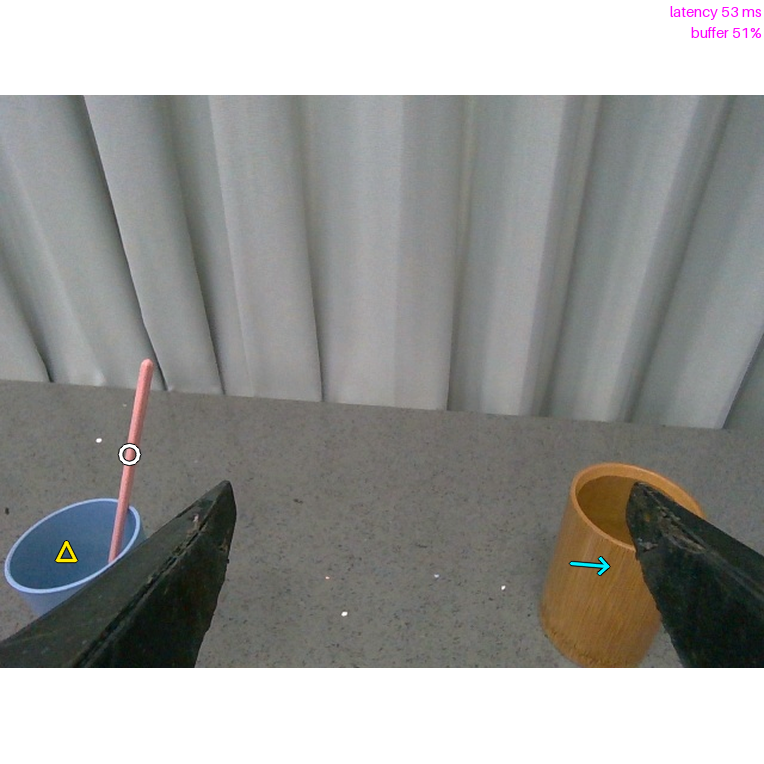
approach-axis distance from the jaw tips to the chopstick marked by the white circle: 187 mm
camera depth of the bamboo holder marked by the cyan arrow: 290 mm
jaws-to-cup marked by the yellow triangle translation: Left: 241 mm, down: 208 mm, forward: 162 mm
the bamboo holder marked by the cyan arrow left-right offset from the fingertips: Right: 130 mm
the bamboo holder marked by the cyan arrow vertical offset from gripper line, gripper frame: Down: 171 mm
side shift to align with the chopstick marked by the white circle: Left: 186 mm
